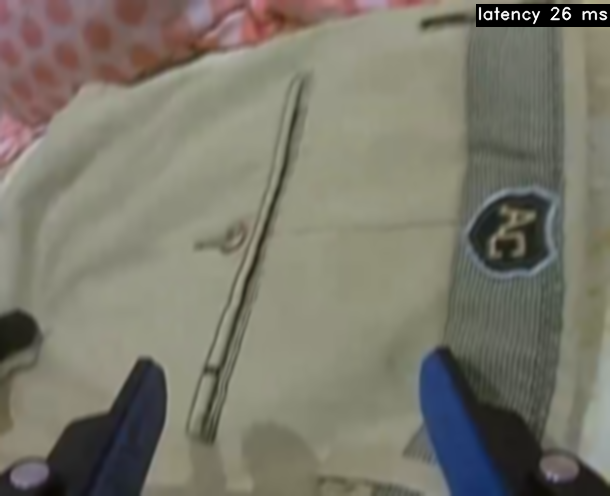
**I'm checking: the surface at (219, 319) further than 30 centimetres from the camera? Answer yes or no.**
No.

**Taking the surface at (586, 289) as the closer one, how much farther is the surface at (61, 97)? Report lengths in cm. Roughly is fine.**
31 centimetres.

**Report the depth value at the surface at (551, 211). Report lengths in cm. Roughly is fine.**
11 centimetres.

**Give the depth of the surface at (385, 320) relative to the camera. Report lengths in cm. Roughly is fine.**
13 centimetres.

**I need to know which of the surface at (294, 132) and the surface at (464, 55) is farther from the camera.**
The surface at (294, 132).

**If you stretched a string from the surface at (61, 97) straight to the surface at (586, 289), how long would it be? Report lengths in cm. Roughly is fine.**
45 centimetres.

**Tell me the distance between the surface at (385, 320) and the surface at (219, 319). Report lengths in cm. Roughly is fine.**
6 centimetres.

